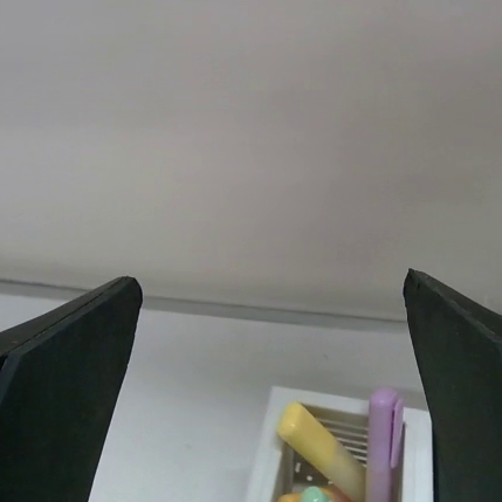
<question>where is the organizer located at column 281, row 472 relative to the yellow highlighter located at column 300, row 428 in camera left/right, up/down, forward/back terms? I need it in centimetres. Use signs: + is left and up and forward. Return JSON.</question>
<answer>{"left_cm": 1.1, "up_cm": -2.6, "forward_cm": -0.1}</answer>
<question>Are the jaws located left of the purple highlighter located at column 385, row 403 in this frame? Return JSON.</question>
<answer>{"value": true}</answer>
